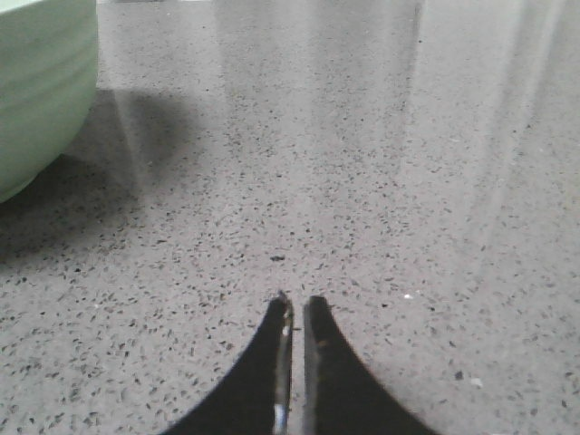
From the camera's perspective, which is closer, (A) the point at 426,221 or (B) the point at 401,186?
(A) the point at 426,221

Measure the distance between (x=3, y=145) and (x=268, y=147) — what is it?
0.446 ft

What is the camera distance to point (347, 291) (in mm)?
175

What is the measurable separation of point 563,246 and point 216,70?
0.954ft

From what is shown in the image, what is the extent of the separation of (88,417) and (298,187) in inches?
5.48

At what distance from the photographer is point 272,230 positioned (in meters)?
0.206

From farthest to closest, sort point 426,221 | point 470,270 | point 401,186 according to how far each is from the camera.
point 401,186, point 426,221, point 470,270

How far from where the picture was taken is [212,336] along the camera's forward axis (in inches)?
6.28

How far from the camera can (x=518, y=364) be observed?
0.147 meters

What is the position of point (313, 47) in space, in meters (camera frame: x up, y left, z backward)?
(0.151, -0.018, -0.418)

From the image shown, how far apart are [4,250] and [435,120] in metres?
0.251

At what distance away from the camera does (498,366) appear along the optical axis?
147 mm

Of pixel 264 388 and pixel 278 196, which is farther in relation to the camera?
pixel 278 196

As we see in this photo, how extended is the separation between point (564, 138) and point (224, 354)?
23.6cm

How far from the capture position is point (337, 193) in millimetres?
229

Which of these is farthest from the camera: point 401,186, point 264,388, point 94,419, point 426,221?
point 401,186

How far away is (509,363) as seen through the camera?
148 millimetres

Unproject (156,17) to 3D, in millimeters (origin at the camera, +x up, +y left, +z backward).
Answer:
(220, 158, -516)

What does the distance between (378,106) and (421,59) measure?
0.105 m

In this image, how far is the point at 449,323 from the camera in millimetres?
161

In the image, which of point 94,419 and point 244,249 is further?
point 244,249

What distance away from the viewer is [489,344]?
154mm

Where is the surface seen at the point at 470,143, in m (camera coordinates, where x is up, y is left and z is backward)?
(0.038, -0.105, -0.265)
